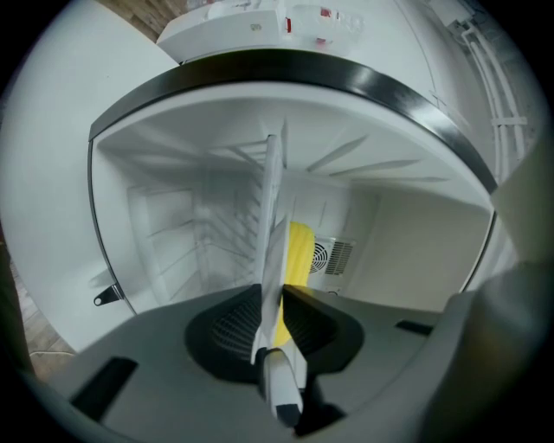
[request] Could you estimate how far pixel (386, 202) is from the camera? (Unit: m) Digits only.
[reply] 0.216
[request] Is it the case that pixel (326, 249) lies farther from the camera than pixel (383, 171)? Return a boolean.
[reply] true
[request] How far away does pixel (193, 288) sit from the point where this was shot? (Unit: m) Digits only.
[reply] 0.261
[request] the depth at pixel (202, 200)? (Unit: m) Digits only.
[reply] 0.258
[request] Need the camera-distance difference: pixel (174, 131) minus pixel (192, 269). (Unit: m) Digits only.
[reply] -0.189
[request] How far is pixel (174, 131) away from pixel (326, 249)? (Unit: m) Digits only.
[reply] 0.308
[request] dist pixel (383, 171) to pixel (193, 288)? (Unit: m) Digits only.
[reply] 0.397
